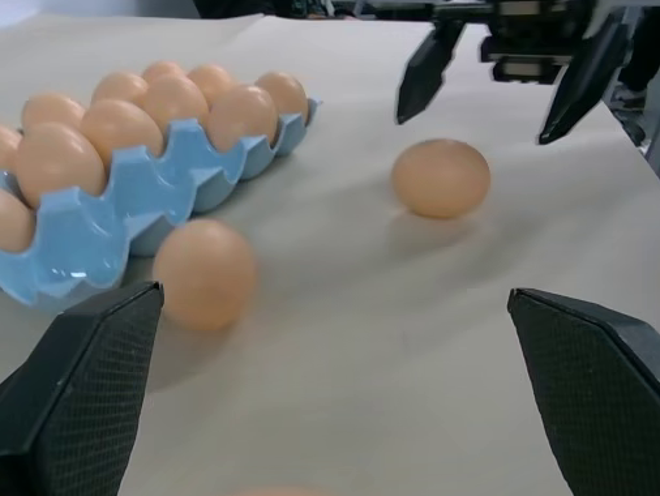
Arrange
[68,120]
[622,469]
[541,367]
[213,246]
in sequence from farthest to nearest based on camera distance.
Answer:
[68,120], [213,246], [541,367], [622,469]

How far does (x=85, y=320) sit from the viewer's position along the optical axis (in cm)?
7.2

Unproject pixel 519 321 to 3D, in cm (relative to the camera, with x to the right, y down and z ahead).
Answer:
(3.7, 1.5, 10.3)

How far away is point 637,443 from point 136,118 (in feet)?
0.843

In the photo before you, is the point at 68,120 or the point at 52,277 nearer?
the point at 52,277

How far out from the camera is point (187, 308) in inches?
6.94

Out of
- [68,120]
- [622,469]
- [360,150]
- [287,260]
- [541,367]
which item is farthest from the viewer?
[360,150]

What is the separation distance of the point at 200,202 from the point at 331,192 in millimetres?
76

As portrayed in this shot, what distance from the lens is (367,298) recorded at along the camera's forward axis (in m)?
0.205

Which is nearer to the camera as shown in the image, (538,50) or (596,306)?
(596,306)

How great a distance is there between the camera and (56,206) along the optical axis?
0.206m

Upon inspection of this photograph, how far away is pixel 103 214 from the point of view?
22.2 centimetres

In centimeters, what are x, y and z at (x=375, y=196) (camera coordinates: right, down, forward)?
(2.4, -2.8, 28.4)

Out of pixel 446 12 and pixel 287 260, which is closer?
pixel 287 260

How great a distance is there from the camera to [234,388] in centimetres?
16.5

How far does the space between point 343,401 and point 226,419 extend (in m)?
0.037

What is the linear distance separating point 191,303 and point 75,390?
0.115 meters

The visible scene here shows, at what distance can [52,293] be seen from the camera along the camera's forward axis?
0.557 feet

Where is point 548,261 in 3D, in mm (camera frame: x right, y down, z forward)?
(94, 6, 227)

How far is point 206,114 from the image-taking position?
0.986 ft

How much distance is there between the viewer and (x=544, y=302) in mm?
93

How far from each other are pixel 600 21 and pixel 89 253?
263 millimetres

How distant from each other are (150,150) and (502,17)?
0.198m
